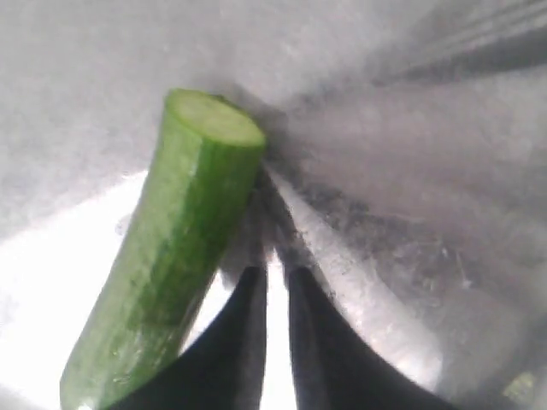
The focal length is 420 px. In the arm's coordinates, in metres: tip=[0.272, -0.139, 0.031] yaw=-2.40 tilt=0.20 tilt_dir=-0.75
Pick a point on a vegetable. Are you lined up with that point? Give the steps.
Vegetable: at (209, 149)
Going straight down, the gripper lands at: (277, 298)
Offset right in the picture ≈ -0.013 m
Offset up in the picture ≈ 0.045 m
Picture right, in the arm's axes = (cos(yaw), sin(yaw)) = (cos(-2.40), sin(-2.40)) = (-0.737, -0.675)
Picture up, in the arm's axes = (-sin(yaw), cos(yaw)) = (0.675, -0.737)
Move = offset right × picture right + offset up × picture up = -0.013 × (-0.737, -0.675) + 0.045 × (0.675, -0.737) = (0.040, -0.024) m
Target = tip + move = (0.272, -0.139) + (0.040, -0.024) = (0.312, -0.163) m
Distance to move = √(0.040² + (-0.024)²) = 0.047 m
Lined up (within 0.02 m)? 0.047 ≥ 0.02, so no
